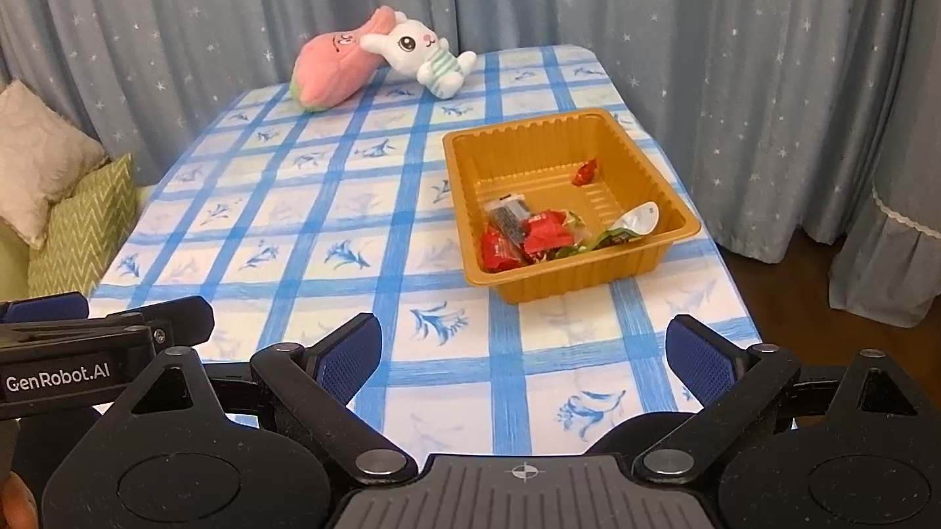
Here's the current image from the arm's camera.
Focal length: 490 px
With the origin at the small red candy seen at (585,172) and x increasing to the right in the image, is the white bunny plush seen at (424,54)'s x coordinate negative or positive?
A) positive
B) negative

B

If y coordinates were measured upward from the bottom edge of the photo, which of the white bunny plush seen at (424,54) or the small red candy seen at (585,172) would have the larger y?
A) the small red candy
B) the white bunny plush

B

